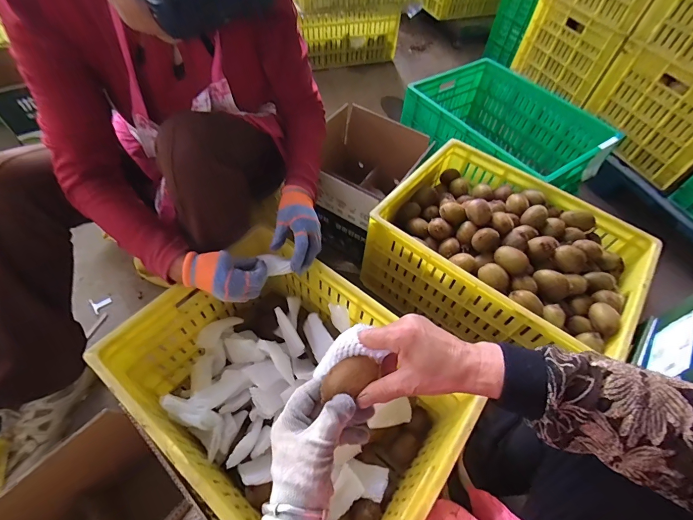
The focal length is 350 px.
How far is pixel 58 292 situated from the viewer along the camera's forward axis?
606 mm

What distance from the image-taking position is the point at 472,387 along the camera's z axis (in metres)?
0.310

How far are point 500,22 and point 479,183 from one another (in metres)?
0.988

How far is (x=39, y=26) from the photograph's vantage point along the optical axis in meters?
0.431

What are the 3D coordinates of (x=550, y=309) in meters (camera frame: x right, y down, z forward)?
(0.356, 0.086, 0.605)

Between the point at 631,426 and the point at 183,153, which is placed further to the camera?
the point at 183,153

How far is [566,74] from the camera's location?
1.118 metres

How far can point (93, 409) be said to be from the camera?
2.374 ft

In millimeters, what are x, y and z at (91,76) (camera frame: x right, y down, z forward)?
(-367, -263, 498)

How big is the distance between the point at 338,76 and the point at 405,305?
46.72 inches

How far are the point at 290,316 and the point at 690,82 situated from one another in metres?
1.112

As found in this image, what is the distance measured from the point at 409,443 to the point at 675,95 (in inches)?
42.44

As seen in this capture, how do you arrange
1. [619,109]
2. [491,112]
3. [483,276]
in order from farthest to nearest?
[491,112]
[619,109]
[483,276]

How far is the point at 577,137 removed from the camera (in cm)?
104.4

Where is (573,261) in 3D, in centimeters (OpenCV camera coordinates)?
(42.7, 0.3, 65.4)

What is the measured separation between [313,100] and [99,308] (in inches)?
27.14

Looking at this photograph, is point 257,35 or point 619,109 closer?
point 257,35

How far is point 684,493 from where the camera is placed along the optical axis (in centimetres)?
29.0

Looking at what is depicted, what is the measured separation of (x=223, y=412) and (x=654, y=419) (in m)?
0.580

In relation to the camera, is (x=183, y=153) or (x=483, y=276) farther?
(x=483, y=276)

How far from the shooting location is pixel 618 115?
40.22 inches

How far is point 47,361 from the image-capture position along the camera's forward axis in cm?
60.9

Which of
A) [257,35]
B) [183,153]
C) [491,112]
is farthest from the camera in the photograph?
[491,112]
